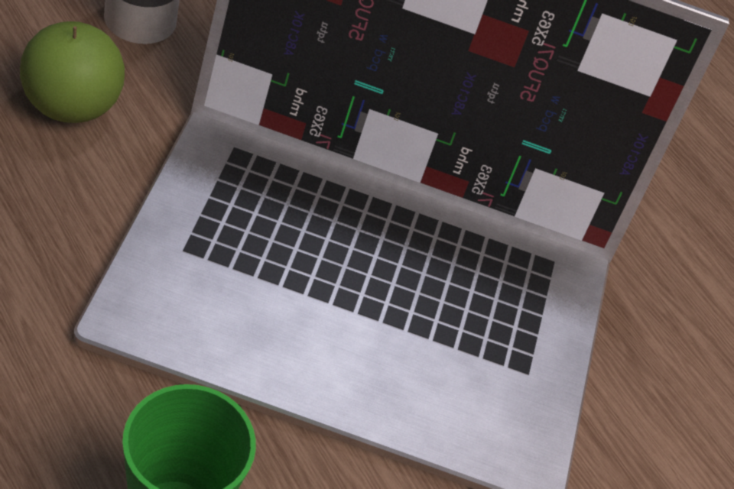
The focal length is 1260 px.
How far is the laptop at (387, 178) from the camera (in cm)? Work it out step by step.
Actual span ≈ 34.9 cm
Edges: (191, 110), (612, 257)
Span in the image = sqrt((612 - 191)^2 + (257 - 110)^2) = 446 px
Depth = focal length * actual span / span in the image = 1260 * 34.9 / 446 = 98.6 cm
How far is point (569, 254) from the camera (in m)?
0.98
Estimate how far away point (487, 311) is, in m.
0.93
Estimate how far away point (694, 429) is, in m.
0.92
